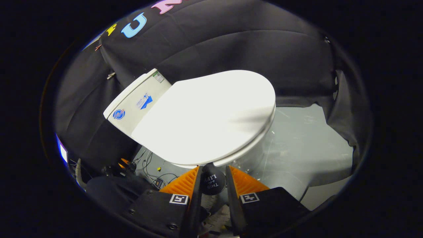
Input: Estimate how far from the lens the small dark round knob seen at x=211, y=181 is. Measure in m.
Output: 0.125m
Input: How far would I have to move to get from the white ceramic cistern seen at x=132, y=99 to the grey floor seen at x=304, y=138 in a straight line? Measure in m.
Output: 0.764m
Input: Which is at a greater distance from the camera, the white ceramic cistern seen at x=132, y=99 or the spot at pixel x=260, y=188?
Output: The white ceramic cistern seen at x=132, y=99
